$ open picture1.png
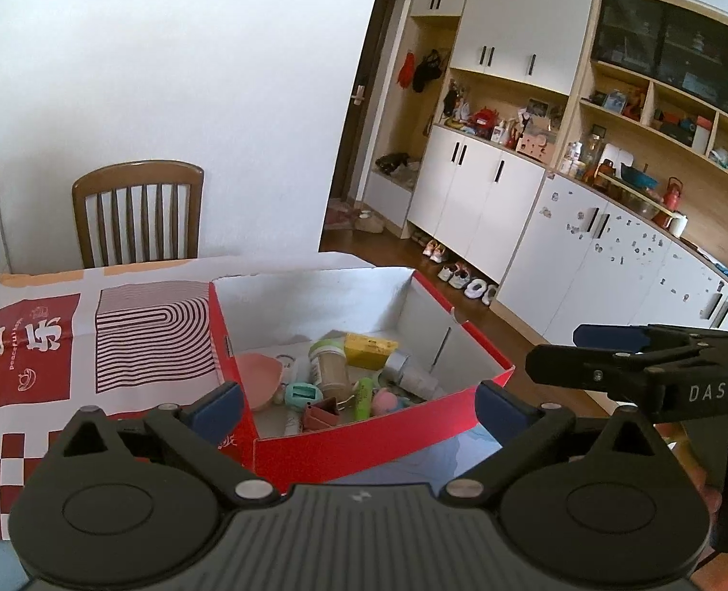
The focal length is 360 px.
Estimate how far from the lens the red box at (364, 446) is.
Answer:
0.30 metres
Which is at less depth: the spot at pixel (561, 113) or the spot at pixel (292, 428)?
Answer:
the spot at pixel (292, 428)
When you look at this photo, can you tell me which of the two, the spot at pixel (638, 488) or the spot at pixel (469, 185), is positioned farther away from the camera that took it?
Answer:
the spot at pixel (469, 185)
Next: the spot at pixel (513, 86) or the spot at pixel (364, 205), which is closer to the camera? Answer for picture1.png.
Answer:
the spot at pixel (513, 86)
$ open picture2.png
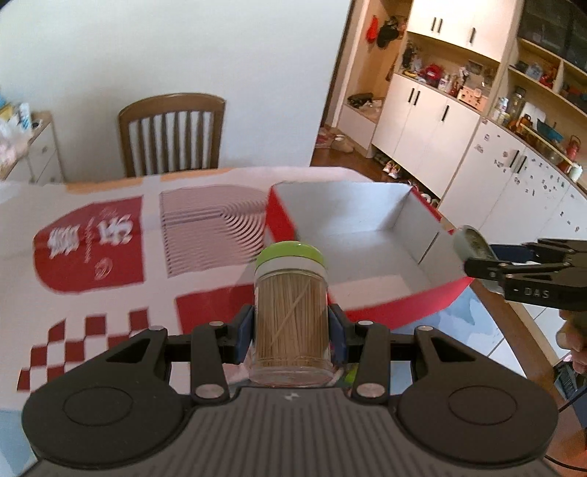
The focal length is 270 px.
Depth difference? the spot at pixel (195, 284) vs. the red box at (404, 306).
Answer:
0.07 metres
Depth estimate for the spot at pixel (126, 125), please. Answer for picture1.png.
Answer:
0.85 metres
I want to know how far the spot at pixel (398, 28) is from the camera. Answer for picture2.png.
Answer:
2.10 metres
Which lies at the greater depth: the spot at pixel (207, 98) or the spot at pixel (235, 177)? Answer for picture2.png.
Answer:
the spot at pixel (207, 98)
